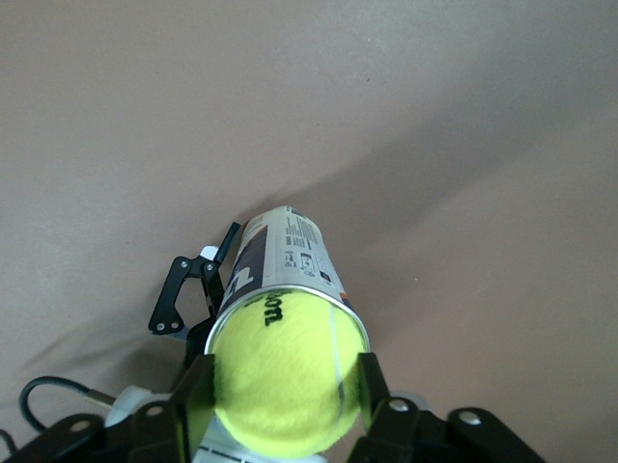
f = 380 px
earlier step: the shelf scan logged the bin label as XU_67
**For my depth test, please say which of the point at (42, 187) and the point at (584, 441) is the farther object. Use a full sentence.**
For the point at (42, 187) versus the point at (584, 441), the deeper object is the point at (584, 441).

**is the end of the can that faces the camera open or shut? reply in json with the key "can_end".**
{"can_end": "open"}

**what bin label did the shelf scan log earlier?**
XU_67

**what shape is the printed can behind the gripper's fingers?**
a cylinder

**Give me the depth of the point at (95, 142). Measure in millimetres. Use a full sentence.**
Seen from the camera, the point at (95, 142) lies at a depth of 328 mm.

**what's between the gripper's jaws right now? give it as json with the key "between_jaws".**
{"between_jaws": "yellow-green tennis ball"}

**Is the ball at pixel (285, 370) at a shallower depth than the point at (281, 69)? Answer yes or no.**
yes

